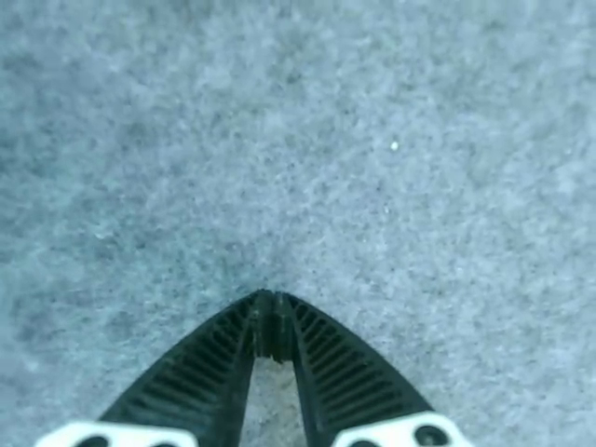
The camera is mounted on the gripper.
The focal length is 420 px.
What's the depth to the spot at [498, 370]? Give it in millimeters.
Depth: 125 millimeters.
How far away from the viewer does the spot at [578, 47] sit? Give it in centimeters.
Estimated at 10.7 centimeters.
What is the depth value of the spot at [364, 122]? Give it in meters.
The camera is 0.108 meters from the spot at [364, 122].
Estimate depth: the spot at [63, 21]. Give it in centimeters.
Estimated at 10.0 centimeters.
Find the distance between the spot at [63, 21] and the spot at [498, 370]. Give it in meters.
About 0.149 meters, straight-line.
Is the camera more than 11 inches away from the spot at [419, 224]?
No.
